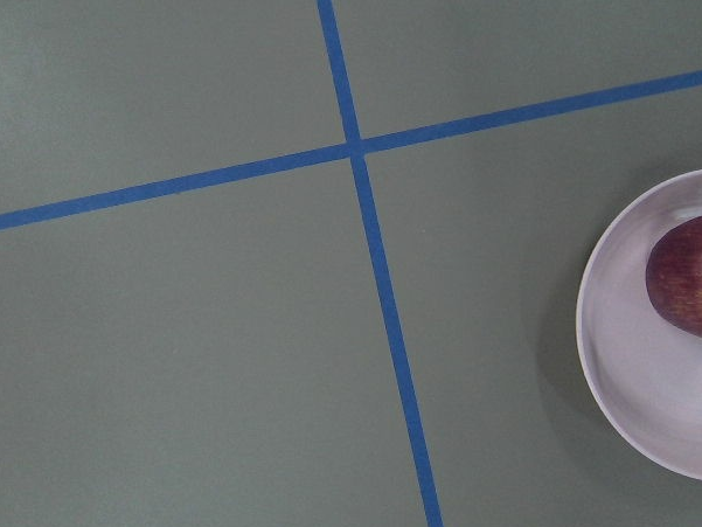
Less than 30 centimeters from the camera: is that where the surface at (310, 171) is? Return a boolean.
False

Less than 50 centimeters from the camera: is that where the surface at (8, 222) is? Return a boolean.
True

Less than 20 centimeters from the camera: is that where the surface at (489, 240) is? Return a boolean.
False

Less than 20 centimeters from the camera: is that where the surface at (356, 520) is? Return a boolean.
False

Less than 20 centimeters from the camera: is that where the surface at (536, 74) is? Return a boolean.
False

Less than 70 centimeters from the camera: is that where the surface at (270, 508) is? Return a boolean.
True

